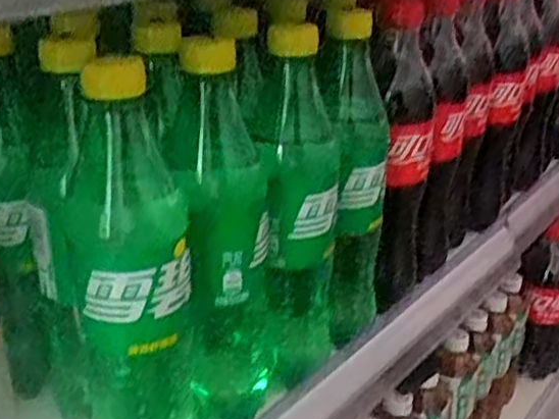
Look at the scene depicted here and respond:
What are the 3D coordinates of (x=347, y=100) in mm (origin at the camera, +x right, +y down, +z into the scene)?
(46, -74, 503)

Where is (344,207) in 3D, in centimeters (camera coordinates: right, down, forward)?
(4.4, -0.1, 49.7)

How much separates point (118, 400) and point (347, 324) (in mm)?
220

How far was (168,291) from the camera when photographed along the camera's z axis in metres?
0.36

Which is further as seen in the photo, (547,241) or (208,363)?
(547,241)

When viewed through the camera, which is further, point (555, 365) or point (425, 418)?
point (555, 365)

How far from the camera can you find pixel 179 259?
36.5cm

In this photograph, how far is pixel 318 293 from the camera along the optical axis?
50.2 centimetres

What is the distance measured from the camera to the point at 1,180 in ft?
1.41

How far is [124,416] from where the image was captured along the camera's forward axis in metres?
0.42

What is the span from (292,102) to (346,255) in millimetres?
134

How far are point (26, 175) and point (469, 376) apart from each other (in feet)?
2.20

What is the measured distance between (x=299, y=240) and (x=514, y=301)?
0.70 meters

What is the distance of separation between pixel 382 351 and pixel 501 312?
1.612ft

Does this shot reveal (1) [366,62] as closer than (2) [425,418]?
Yes

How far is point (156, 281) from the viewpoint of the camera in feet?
1.17

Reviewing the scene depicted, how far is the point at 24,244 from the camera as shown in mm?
427

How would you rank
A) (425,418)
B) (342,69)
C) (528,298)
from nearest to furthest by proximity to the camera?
(342,69) → (425,418) → (528,298)

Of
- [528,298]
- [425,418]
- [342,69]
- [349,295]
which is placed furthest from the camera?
[528,298]

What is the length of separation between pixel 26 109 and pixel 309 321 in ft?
0.79

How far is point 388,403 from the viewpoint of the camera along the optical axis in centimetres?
80.4

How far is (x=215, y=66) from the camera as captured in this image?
0.38 metres

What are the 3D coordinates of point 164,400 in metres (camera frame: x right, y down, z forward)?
(-0.068, 0.114, 0.429)
